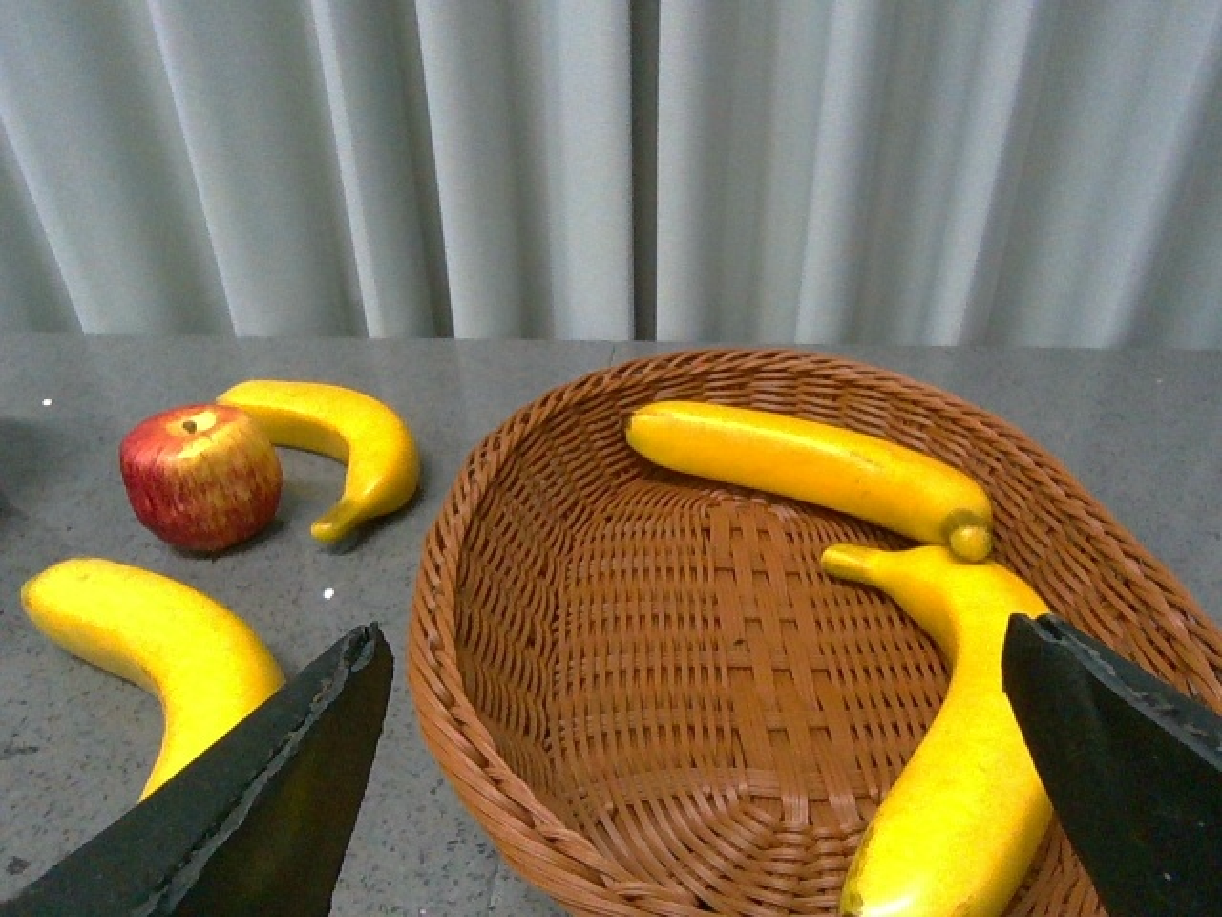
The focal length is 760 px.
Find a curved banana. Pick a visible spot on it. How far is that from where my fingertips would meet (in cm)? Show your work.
Where the fingertips would meet: at (671, 638), depth: about 10.0 cm
Curved banana: at (863, 476), depth: about 35.3 cm
Ahead = object depth - fingertip depth = 35.3 - 10.0 = 25.3 cm
Right of the fingertips: about 10.9 cm
Down from the fingertips: about -1.8 cm
Total distance = sqrt(ahead^2 + right^2 + down^2) = sqrt(25.3^2 + 10.9^2 + (-1.8)^2) = 27.6 cm
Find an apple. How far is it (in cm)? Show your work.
Location: (197, 463)
Edge pixels: (180, 408), (226, 548)
Apparent size = sqrt((226 - 180)^2 + (548 - 408)^2) = 147 px
Actual size: about 7.3 cm
Distance = focal length * actual size / apparent size = 760 * 7.3 / 147 = 37.7 cm
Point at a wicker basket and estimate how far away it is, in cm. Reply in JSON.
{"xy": [676, 717], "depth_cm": 27.9}
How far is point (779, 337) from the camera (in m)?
0.678
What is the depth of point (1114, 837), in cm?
8.5
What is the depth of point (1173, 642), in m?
0.243
